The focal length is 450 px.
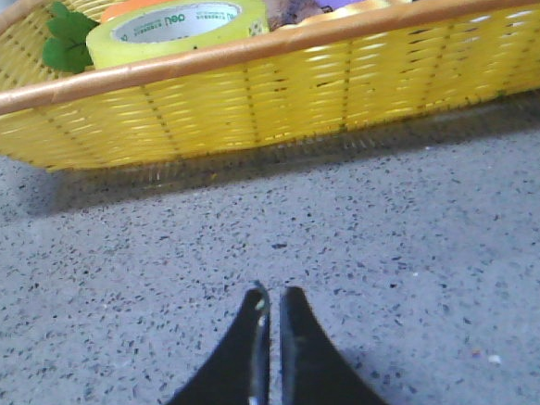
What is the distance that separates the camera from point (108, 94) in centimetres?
19.2

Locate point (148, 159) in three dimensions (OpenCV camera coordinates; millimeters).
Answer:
(-66, -23, 245)

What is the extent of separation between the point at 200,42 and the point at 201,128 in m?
0.051

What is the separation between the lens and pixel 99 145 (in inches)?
8.86

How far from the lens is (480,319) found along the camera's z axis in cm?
15.1

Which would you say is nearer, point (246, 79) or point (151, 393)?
point (151, 393)

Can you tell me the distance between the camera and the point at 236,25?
0.252 meters

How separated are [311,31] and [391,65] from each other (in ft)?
0.147

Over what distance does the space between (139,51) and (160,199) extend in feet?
0.268

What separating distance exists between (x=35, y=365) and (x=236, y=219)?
0.316ft

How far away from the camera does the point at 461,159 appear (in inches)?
8.64

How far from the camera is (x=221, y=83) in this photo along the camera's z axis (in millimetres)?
195

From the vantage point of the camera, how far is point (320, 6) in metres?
0.347

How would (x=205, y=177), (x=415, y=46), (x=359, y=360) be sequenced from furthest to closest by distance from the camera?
(x=205, y=177) → (x=415, y=46) → (x=359, y=360)

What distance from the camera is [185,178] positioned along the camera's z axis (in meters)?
0.242

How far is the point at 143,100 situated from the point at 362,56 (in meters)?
0.097

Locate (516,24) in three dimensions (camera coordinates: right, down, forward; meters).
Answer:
(0.103, -0.075, 0.191)

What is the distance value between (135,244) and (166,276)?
2.9 cm

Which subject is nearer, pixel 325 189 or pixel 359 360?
pixel 359 360

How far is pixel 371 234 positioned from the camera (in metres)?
0.189

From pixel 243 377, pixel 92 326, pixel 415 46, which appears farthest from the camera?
pixel 415 46

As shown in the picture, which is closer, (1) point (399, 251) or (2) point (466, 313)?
(2) point (466, 313)

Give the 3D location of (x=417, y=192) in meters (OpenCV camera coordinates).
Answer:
(0.067, -0.005, 0.206)
